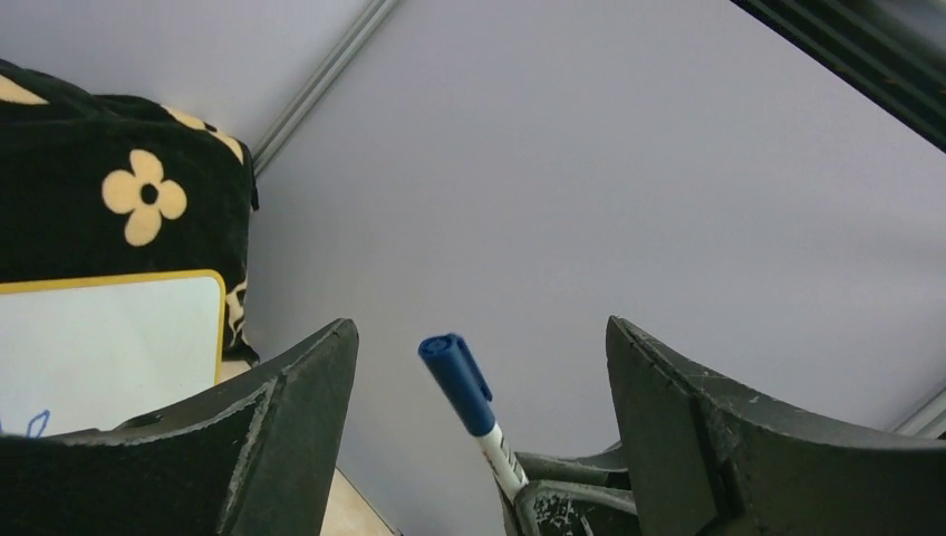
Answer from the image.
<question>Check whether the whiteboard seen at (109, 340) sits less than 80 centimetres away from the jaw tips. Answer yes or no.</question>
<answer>yes</answer>
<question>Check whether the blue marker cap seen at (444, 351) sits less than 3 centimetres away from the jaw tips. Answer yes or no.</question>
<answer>yes</answer>
